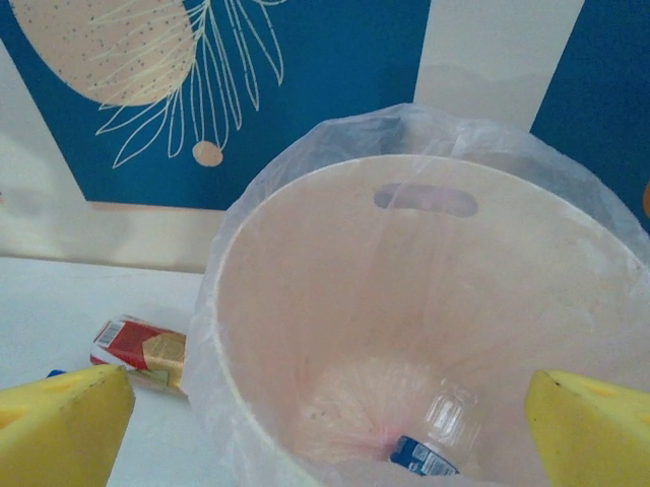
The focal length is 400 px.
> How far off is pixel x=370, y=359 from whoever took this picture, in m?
0.475 m
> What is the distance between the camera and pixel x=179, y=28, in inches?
14.7 in
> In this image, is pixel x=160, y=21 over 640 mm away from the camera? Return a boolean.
false
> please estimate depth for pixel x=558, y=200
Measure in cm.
28.3 cm
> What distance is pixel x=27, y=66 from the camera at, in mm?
414 mm
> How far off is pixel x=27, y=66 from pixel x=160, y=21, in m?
0.165 m
